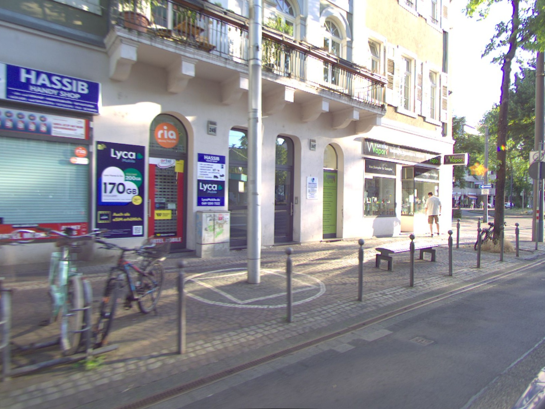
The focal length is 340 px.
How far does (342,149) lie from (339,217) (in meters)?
2.33

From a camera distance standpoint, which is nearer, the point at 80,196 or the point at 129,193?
the point at 80,196

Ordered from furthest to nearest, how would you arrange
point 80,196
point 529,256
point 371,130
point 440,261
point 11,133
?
point 371,130
point 529,256
point 440,261
point 80,196
point 11,133

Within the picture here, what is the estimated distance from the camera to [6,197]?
6.33 metres

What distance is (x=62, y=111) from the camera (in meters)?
6.78

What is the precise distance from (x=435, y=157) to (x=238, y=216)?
34.1 ft

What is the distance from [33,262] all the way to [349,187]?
30.8ft

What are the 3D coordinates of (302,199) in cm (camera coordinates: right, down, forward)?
(98, -14, 1076)

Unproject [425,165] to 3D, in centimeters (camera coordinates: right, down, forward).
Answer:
(718, -173, 1559)

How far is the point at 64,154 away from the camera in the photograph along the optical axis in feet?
22.5

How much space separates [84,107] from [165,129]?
190 cm

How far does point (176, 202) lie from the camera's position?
341 inches

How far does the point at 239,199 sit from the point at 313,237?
8.81 ft

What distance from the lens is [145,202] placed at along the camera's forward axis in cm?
779

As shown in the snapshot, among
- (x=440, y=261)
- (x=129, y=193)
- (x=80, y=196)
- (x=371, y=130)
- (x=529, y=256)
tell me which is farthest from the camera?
(x=371, y=130)

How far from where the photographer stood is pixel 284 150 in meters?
11.9

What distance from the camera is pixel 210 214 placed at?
8.39 metres

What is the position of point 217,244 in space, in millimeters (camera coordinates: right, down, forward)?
(-1373, 972, 8554)

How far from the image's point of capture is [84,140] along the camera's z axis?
7.00 metres

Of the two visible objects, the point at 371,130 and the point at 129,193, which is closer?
the point at 129,193

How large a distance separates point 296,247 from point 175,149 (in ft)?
13.9

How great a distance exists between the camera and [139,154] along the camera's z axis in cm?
767

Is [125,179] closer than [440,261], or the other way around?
[125,179]
